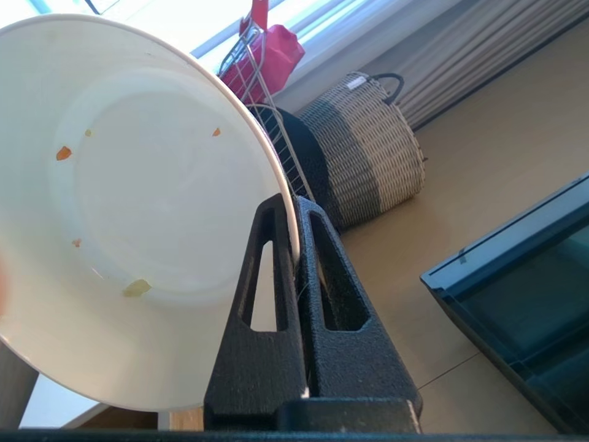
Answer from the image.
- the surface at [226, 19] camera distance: 1372 mm
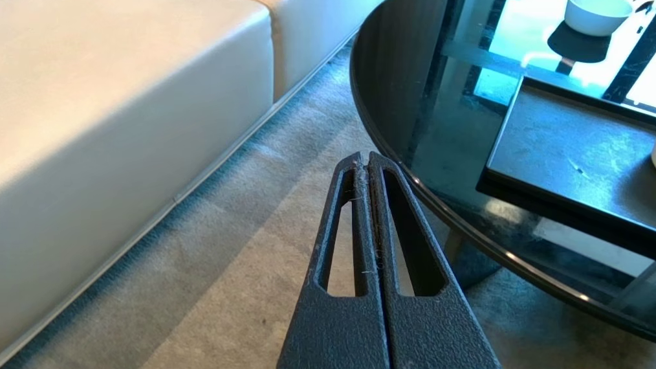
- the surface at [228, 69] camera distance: 860 mm
